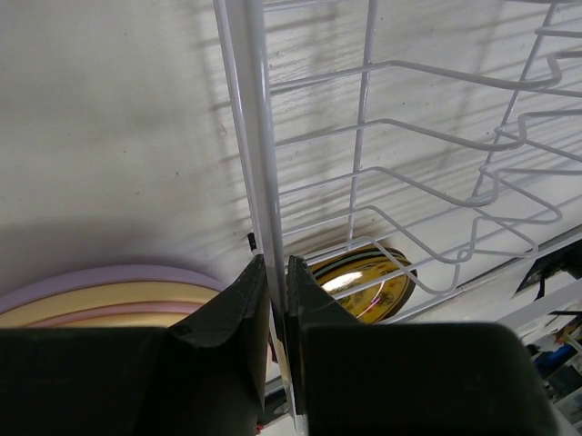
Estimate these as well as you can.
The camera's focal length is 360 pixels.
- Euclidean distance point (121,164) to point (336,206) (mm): 139
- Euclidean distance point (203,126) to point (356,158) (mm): 100
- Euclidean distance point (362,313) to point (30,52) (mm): 311
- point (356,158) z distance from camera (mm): 222
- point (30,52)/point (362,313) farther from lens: point (362,313)
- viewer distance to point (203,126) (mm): 164
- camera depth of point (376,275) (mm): 298
